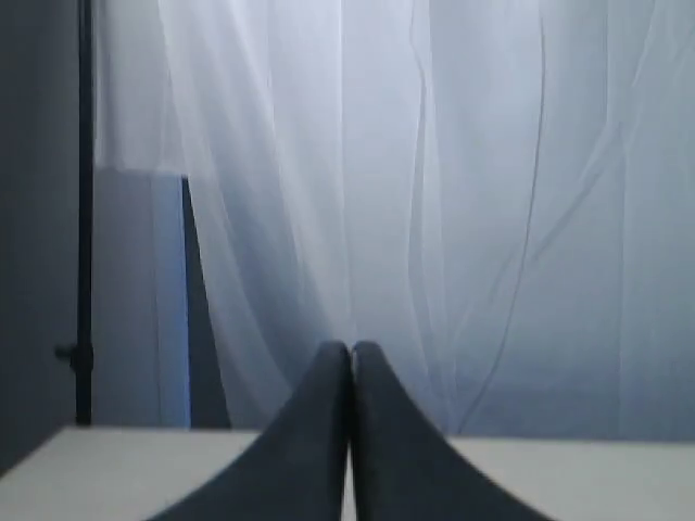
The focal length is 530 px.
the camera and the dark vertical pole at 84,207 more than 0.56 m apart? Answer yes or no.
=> Yes.
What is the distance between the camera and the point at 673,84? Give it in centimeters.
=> About 72.5 cm.
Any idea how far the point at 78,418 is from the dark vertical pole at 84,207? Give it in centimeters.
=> About 32.6 cm.
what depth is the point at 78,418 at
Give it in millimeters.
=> About 833 mm.
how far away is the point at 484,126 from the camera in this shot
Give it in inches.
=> About 29.7 in.
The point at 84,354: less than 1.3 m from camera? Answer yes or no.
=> Yes.
